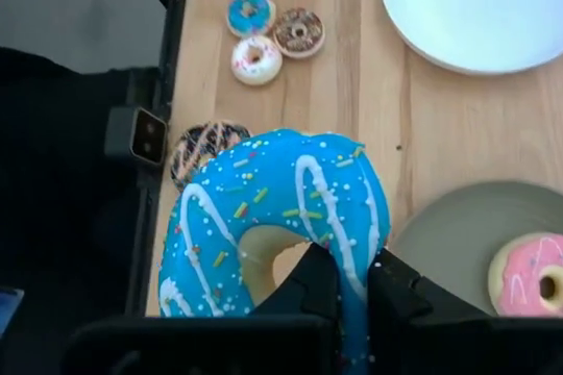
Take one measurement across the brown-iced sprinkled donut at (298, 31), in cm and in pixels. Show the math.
Actual span ≈ 4.8 cm
Edge pixels: (276, 22), (321, 44)
Apparent span = √((321 − 276)² + (44 − 22)²) = 50 px
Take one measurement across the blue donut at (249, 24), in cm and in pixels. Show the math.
Actual span ≈ 4.2 cm
Edge pixels: (228, 18), (272, 18)
Apparent span = 272 − 228 = 44 px
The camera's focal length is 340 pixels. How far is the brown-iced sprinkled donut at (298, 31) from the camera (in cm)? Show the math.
Depth = focal length × actual span ÷ apparent span = 340 × 4.8 ÷ 50 = 32.6 cm
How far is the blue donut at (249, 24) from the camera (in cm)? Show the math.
Depth = focal length × actual span ÷ apparent span = 340 × 4.2 ÷ 44 = 32.5 cm
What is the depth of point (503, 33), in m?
0.302
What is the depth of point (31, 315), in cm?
43.6
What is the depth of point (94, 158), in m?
0.470
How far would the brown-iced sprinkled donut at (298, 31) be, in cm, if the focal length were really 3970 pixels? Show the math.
Depth = focal length × actual span ÷ apparent span = 3970 × 4.8 ÷ 50 = 381.1 cm
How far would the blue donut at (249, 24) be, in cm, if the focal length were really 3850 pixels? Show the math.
Depth = focal length × actual span ÷ apparent span = 3850 × 4.2 ÷ 44 = 367.5 cm
